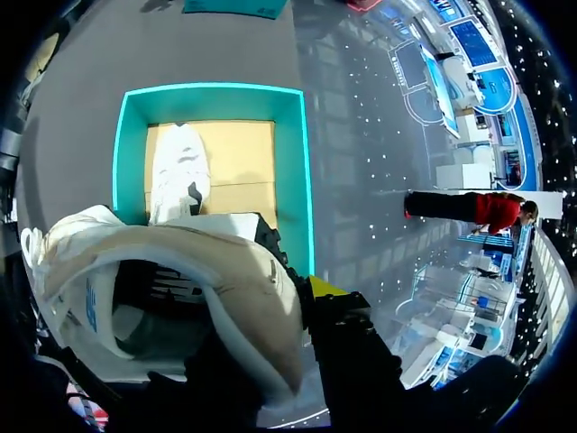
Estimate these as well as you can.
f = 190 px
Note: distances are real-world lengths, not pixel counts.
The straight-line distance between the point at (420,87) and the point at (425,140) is 373 millimetres.
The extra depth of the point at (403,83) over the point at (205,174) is 353 millimetres.
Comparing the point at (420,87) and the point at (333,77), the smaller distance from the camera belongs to the point at (333,77).
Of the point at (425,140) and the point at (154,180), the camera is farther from the point at (425,140).
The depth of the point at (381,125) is 579 millimetres.
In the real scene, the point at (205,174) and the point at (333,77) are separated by 480 millimetres, point to point.
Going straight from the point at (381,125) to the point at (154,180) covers 675 millimetres.
